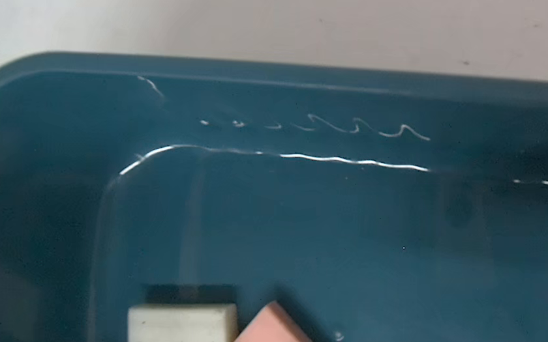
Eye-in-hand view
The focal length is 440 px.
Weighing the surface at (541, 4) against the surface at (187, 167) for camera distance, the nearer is the surface at (541, 4).
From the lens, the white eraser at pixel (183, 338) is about 18.7 cm away.
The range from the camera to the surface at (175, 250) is 19.9 cm.
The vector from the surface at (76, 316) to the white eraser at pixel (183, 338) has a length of 4.7 cm.
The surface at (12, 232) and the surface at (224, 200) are 7.2 cm apart.
